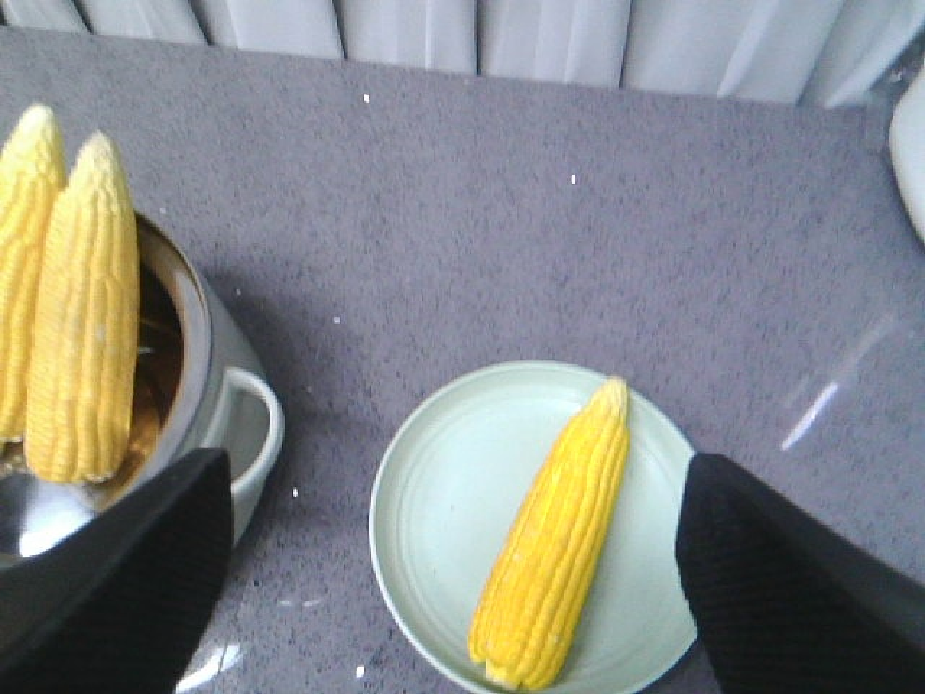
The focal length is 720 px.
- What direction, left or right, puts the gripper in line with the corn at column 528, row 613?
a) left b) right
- b
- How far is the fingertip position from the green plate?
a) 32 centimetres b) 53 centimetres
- a
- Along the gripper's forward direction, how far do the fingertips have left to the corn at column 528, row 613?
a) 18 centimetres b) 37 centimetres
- a
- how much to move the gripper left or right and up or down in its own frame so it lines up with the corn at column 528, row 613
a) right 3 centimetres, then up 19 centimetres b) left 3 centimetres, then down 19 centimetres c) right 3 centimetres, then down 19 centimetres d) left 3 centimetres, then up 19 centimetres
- c
